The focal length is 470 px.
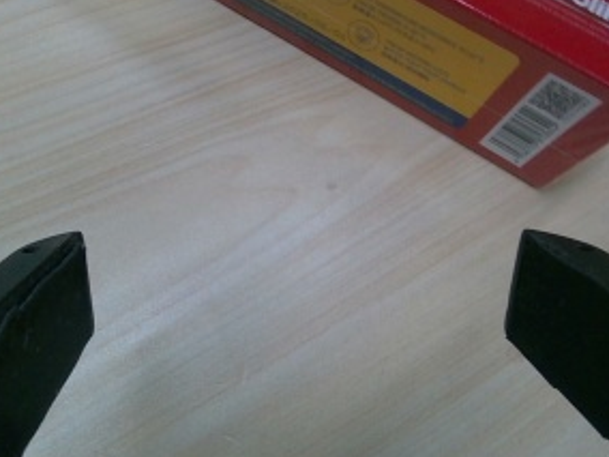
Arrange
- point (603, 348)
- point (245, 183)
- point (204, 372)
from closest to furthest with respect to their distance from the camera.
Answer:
point (603, 348) < point (204, 372) < point (245, 183)

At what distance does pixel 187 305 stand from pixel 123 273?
24mm

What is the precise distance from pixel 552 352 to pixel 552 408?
95mm

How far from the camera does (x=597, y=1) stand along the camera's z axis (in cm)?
16.3

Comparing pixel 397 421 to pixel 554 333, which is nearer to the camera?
pixel 554 333

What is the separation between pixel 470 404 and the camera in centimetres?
15.9

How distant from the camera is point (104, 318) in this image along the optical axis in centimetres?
14.1

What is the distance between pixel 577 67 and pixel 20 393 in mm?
169

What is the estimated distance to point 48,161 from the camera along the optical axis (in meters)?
0.15

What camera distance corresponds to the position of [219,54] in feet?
0.61

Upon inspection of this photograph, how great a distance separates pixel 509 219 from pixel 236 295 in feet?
0.36

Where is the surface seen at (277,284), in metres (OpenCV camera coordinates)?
(-0.009, 0.019, 0.158)

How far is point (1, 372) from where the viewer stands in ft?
0.20

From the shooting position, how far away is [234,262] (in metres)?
0.16

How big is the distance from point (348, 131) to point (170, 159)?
0.231 ft

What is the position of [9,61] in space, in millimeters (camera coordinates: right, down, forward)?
(-113, -65, 166)

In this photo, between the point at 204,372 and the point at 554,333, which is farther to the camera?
the point at 204,372

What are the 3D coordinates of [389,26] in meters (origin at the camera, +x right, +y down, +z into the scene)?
(0.030, -0.073, 0.170)

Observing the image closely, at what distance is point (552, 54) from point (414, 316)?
3.68 inches

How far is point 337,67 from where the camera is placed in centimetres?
19.5

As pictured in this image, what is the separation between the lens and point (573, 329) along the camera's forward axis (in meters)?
0.08

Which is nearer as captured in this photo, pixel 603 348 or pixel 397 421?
pixel 603 348

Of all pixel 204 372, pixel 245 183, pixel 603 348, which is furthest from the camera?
pixel 245 183
